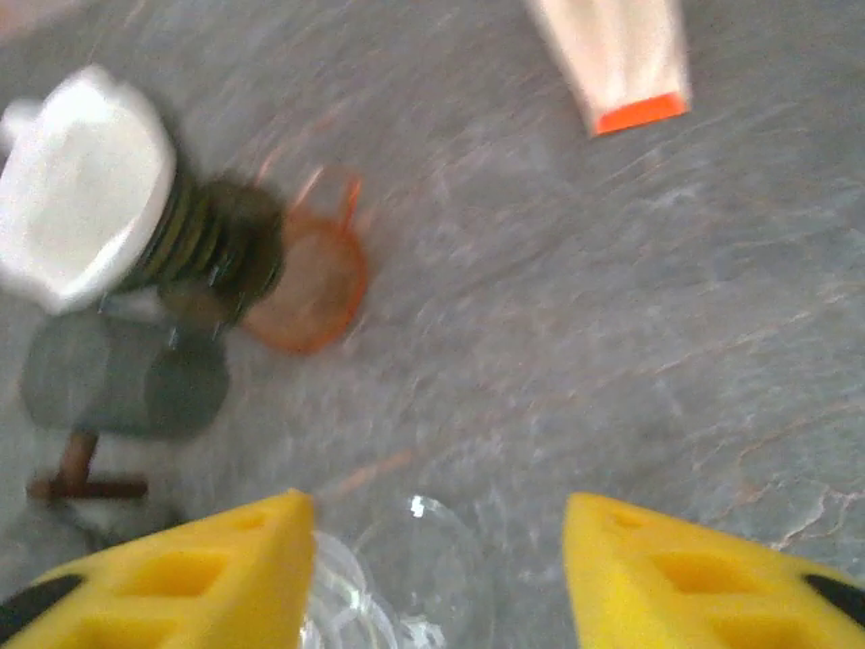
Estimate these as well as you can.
Straight-line distance, gripper fingertips to the filter seen at (80, 181) (mm)? Answer in a sentence.

The fingertips are 236 mm from the filter seen at (80, 181).

